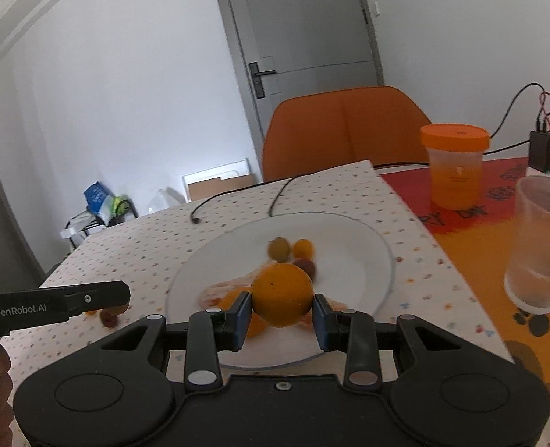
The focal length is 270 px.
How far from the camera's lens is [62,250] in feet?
6.812

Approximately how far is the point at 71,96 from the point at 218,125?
1.232 m

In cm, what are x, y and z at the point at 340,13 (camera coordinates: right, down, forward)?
(37.9, -127.9, 127.6)

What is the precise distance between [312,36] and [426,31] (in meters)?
0.754

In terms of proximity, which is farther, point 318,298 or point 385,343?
point 318,298

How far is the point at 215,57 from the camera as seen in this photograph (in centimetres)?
143.5

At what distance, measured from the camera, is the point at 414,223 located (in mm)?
305

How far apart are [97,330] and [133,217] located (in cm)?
182.3

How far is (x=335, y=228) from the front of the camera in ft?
0.951

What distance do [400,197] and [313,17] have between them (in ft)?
4.932

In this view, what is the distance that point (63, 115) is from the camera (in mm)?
1529

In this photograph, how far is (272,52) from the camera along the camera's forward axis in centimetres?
141.3

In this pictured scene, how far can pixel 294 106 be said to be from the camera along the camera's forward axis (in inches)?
27.17

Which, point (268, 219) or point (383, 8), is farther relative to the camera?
point (383, 8)

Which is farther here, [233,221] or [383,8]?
[383,8]

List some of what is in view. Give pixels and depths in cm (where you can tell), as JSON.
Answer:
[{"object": "orange-lidded jar", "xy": [456, 165], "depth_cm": 29.0}, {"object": "plate", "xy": [353, 255], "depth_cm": 25.8}, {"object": "frosted plastic cup", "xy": [540, 244]}, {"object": "orange", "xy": [281, 296], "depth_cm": 12.5}]

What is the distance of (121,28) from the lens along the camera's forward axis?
4.226ft

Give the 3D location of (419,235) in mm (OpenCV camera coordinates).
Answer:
(164, 12, 283)
